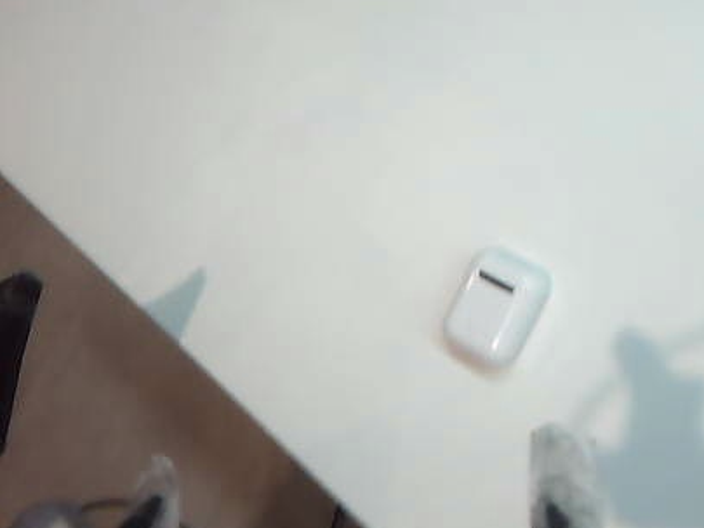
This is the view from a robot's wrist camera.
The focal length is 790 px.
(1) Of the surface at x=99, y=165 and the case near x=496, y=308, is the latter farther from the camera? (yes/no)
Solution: no
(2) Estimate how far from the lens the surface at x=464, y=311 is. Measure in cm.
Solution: ~41.0 cm
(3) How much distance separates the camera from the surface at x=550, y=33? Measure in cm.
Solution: ~44.1 cm
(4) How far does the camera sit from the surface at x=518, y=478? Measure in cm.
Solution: ~39.9 cm
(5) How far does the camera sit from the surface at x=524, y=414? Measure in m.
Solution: ~0.405 m
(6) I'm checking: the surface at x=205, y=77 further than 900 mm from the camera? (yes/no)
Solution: no
